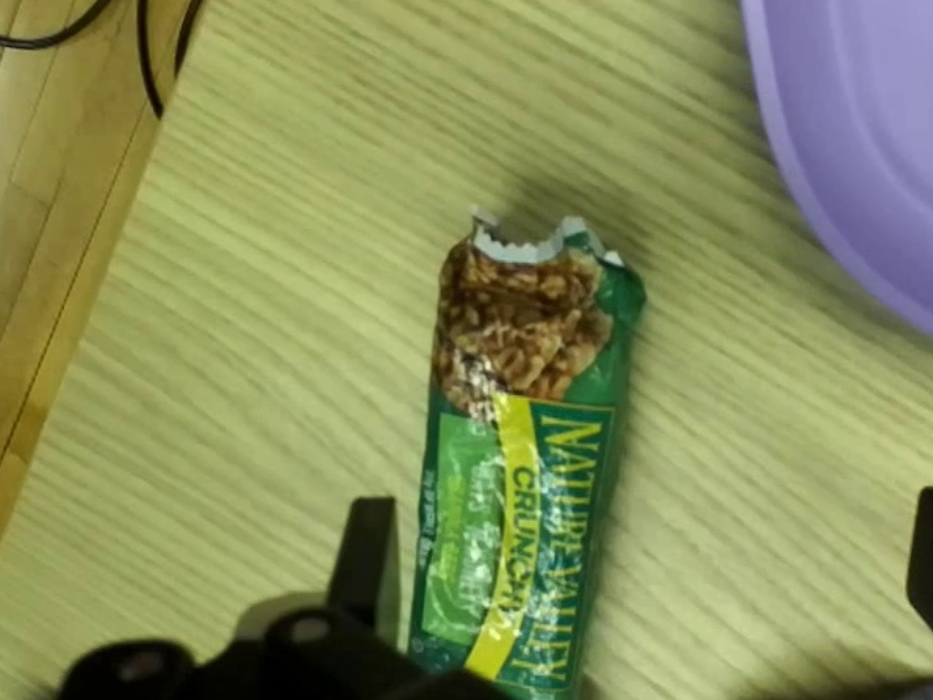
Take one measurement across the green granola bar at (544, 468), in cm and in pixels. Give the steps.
Real size ~ 3.9 cm
Edges: (427, 449), (613, 480)
Size in the image = sqrt((613 - 427)**2 + (480 - 449)**2) = 189 px
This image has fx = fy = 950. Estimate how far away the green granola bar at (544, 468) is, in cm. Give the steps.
Distance = focal length * real size / size in the image = 950 * 3.9 / 189 = 19.6 cm
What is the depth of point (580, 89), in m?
0.20
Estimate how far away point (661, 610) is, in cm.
22.3
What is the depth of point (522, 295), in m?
0.19
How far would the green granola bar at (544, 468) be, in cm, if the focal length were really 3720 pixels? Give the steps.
Distance = focal length * real size / size in the image = 3720 * 3.9 / 189 = 76.8 cm
